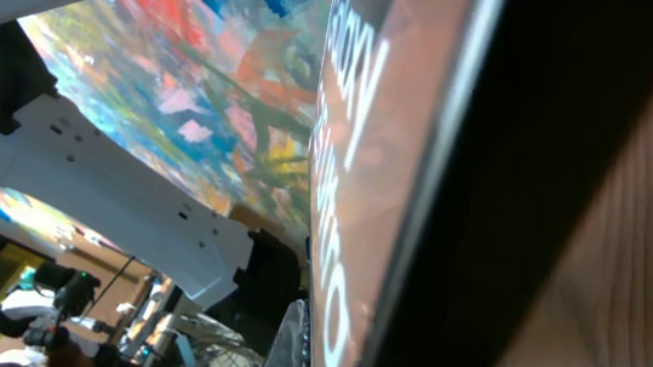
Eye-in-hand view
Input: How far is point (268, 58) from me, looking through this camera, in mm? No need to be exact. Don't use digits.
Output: Nine hundred sixty millimetres
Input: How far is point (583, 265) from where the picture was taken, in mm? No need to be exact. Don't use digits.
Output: Two hundred sixty-five millimetres
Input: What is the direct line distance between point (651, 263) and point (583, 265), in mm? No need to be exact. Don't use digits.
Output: Thirty-eight millimetres
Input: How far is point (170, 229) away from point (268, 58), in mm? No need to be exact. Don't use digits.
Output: Seven hundred fifty-one millimetres
